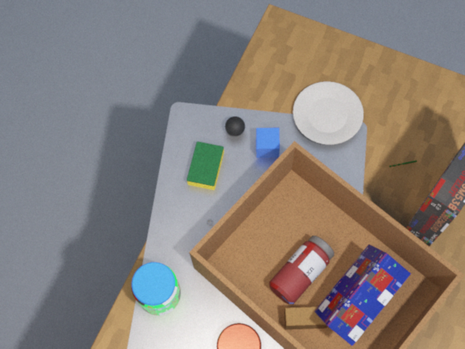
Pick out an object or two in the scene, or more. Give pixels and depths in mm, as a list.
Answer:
- sponge (205, 165): 1434 mm

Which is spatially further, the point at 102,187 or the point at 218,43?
the point at 218,43

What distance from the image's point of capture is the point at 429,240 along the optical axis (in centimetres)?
126.3

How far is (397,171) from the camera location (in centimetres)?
145.0

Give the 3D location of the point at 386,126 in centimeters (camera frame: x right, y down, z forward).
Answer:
(33.1, -10.2, 148.9)

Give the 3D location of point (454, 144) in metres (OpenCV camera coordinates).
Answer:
(0.472, -0.064, 1.470)

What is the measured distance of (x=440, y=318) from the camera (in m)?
1.336

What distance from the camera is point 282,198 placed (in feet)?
4.691

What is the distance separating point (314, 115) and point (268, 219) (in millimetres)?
255

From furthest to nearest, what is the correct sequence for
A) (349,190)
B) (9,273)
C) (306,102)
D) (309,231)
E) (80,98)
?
(80,98) > (9,273) > (306,102) > (309,231) > (349,190)

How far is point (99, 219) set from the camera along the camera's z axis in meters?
2.326

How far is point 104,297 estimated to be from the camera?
2229mm

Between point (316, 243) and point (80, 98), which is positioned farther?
point (80, 98)

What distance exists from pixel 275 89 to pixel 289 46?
11.3cm

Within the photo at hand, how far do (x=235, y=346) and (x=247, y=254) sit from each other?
0.189m

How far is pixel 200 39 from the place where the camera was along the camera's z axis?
2.579 meters

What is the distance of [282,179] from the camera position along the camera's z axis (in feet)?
4.742

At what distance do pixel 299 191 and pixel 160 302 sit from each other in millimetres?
378
